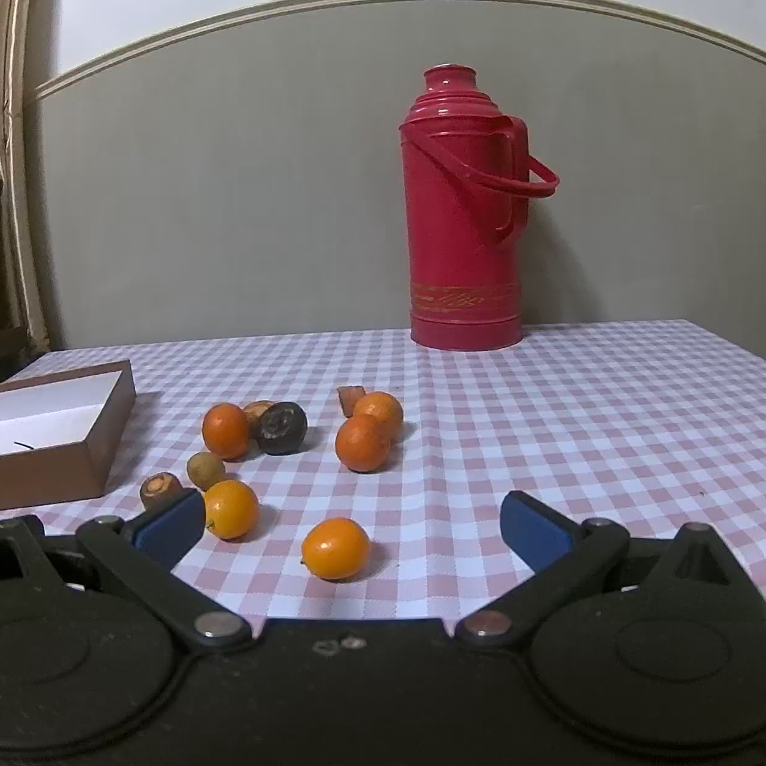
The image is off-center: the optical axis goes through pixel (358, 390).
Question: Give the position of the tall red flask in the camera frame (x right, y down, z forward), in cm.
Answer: [12.9, -27.4, 44.9]

